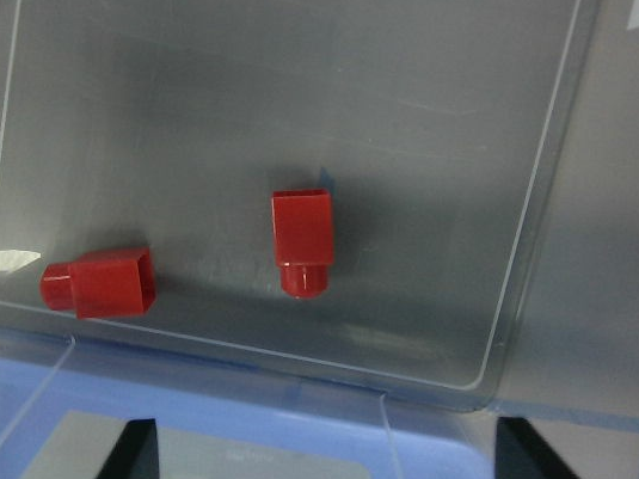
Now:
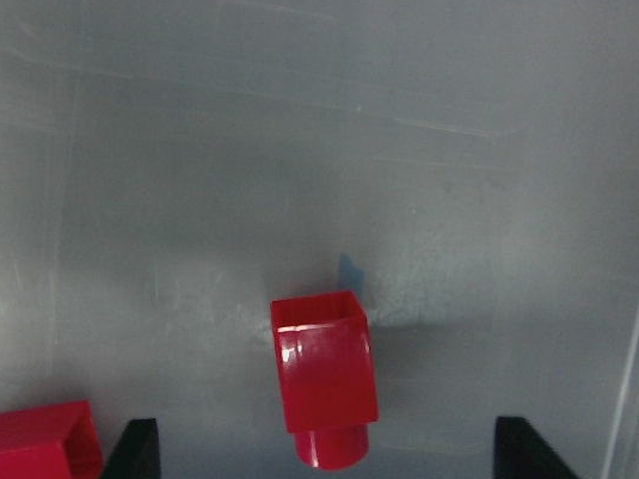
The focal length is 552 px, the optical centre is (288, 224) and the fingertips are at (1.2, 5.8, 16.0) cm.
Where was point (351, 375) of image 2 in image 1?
[318, 230]
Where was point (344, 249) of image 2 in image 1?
[323, 163]
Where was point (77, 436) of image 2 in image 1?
[143, 266]
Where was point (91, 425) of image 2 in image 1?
[150, 266]
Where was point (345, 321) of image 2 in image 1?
[316, 197]
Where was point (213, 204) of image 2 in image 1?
[239, 129]
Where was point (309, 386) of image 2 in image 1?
[291, 235]
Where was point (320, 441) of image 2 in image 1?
[297, 274]
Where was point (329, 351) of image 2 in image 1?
[305, 214]
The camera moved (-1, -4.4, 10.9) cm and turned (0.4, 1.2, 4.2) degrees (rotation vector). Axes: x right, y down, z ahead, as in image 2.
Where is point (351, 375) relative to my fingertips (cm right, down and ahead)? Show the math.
Same point in image 1: (318, 230)
Lens distortion: small
Corrected for the turn = (318, 230) rotated by (-0.4, -1.2, -4.2) degrees = (307, 232)
Shift in y = 232 - 375 = -143 px
Pixels from centre = 232 - 224 = 8 px
Depth = (focal length * move down - pixels from centre * move ahead) / shift = (552 * (-4.4) - 8 * 10.9) / (-143) = (-2428.8 - 87.2) / (-143) = -2516 / (-143) = 17.6 cm
Right of the camera = (x - centre x) * depth / focal length = (351 - 288) * 17.6 / 552 = 2.0 cm
Down from the camera = (y - centre y) * depth / focal length = (375 - 224) * 17.6 / 552 = 4.8 cm
Offset = (right, down, depth) - fingertips = (2.0, 4.8, 17.6) - (1.2, 5.8, 16.0) = (0.8, -1.0, 1.6) cm
Between the fingers? no
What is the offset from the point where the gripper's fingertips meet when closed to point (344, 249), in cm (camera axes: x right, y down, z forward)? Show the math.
Same point in image 1: (323, 163)
Lens distortion: small
Corrected for the turn = (323, 163) rotated by (-0.4, -1.2, -4.2) degrees = (307, 165)
Shift in y = 165 - 249 = -84 px
Pixels from centre = 165 - 224 = -59 px
Depth = (focal length * move down - pixels from centre * move ahead) / shift = (552 * (-4.4) - (-59) * 10.9) / (-84) = (-2428.8 - (-643.1)) / (-84) = -1785.7 / (-84) = 21.3 cm
Right of the camera = (x - centre x) * depth / focal length = (344 - 288) * 21.3 / 552 = 2.2 cm
Down from the camera = (y - centre y) * depth / focal length = (249 - 224) * 21.3 / 552 = 1.0 cm
Offset = (right, down, depth) - fingertips = (2.2, 1.0, 21.3) - (1.2, 5.8, 16.0) = (1.0, -4.8, 5.3) cm
Between the fingers? no
